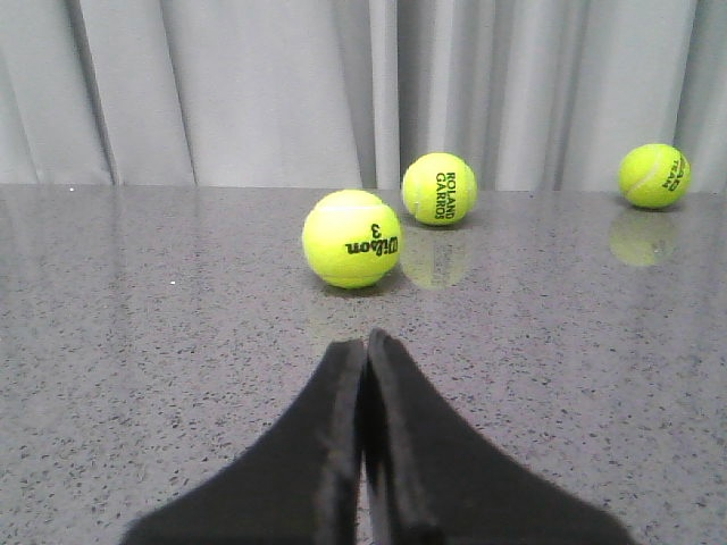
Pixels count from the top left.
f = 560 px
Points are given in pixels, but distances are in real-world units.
range the spot at pixel [465, 483] to the spot at pixel [631, 212]: 56.0 centimeters
closest between the spot at pixel [695, 438] and the spot at pixel [426, 391]: the spot at pixel [426, 391]
larger camera distance the spot at pixel [465, 483] or the spot at pixel [702, 478]: the spot at pixel [702, 478]
